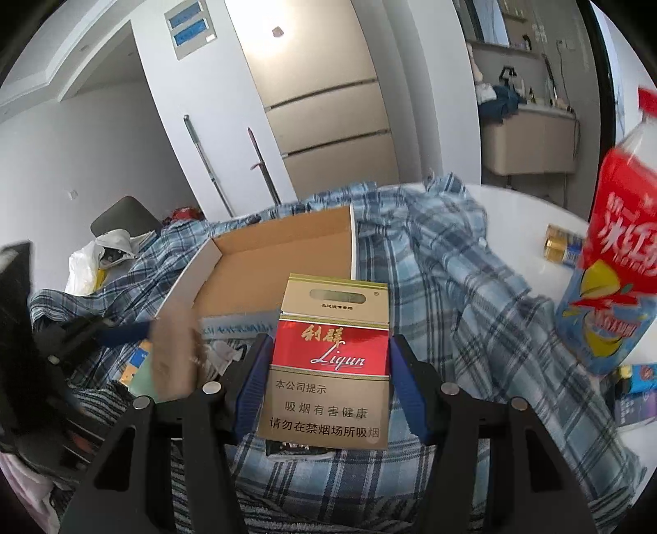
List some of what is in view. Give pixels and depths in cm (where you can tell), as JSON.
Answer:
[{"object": "low beige counter", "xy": [529, 140]}, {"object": "tall beige cabinet", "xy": [324, 111], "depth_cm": 94.0}]

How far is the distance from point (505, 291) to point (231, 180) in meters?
1.863

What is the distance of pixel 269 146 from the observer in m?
1.503

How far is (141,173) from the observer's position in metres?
2.271

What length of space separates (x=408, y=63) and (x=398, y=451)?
1614 mm

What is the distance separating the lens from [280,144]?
3.452ft

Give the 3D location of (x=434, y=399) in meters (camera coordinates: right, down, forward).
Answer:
(0.035, 0.041, 0.070)

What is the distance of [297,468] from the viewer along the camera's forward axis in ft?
0.464

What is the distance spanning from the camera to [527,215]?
28.8 cm

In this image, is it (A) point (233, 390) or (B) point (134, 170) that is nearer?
(A) point (233, 390)

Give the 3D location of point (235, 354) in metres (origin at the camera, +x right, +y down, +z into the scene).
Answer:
(-0.084, 0.074, 0.213)

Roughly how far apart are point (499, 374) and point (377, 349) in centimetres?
10.3

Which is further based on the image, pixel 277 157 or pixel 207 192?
pixel 207 192

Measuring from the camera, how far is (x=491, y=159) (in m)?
1.097

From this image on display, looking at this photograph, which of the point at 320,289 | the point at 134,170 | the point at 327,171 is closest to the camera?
the point at 320,289

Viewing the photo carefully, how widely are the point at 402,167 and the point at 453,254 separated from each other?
1597 millimetres

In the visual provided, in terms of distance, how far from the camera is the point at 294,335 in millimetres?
114

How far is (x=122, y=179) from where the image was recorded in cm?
202.0
